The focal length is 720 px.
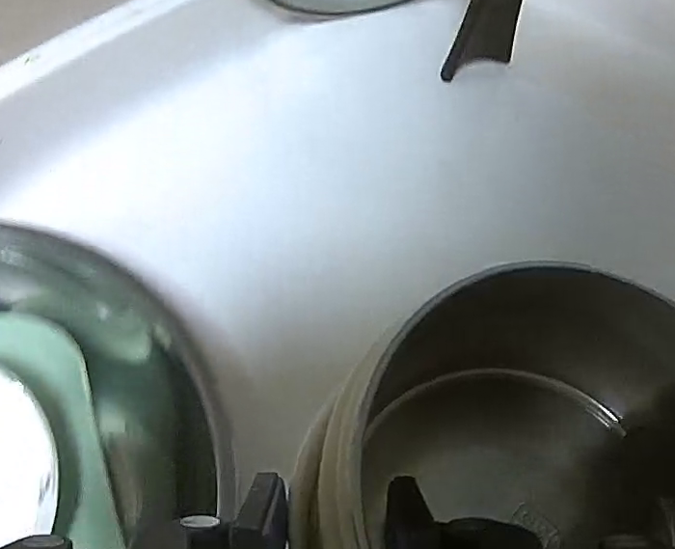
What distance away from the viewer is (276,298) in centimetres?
29.1

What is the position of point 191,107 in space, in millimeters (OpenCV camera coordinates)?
(-78, -90, 374)

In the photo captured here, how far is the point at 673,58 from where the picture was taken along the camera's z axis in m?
0.500

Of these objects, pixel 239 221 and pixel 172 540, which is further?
pixel 239 221

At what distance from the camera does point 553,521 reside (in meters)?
0.184

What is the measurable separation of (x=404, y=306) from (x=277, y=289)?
0.053 metres

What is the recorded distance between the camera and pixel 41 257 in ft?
0.779

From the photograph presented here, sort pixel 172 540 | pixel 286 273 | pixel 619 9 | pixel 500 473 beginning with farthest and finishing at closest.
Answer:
pixel 619 9
pixel 286 273
pixel 500 473
pixel 172 540

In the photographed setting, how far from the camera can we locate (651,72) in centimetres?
48.8

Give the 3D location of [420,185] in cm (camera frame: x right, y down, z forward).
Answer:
(4.1, -4.4, 35.4)

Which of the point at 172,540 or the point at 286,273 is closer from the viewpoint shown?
the point at 172,540

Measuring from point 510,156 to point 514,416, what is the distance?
0.220 meters

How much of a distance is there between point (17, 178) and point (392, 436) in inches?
8.51

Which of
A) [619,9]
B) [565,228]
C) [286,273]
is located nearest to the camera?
[286,273]

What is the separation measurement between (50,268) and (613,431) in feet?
0.620

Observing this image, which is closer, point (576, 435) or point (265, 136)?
point (576, 435)

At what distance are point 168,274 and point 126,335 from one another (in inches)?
2.60

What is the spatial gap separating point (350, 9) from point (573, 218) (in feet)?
0.709

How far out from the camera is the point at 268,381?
0.263m

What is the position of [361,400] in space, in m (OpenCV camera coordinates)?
(0.004, 0.024, 0.134)

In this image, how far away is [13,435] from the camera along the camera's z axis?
0.209m

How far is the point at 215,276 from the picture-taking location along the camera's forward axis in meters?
0.295

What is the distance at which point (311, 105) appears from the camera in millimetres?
390
